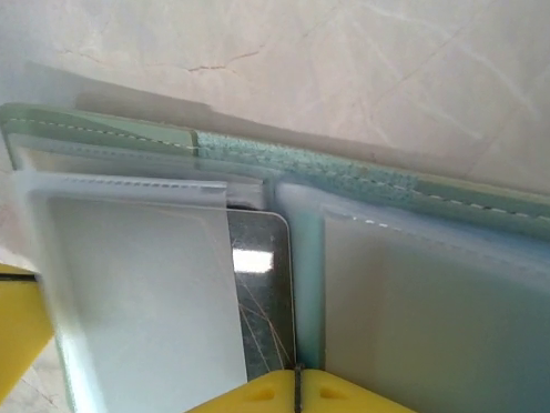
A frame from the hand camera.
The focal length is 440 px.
| more distant: point (543,278) or the dark shiny credit card located at (263,286) | The dark shiny credit card located at (263,286) |
| closer to viewer point (455,147) vs point (317,330) | Point (455,147) |
| point (110,390) camera distance | 0.122m |
| 3D distance between the dark shiny credit card located at (263,286) and point (110,390) | 0.066m |
| point (440,286) camera range | 0.070m |
| point (299,215) depth estimate | 0.080m |
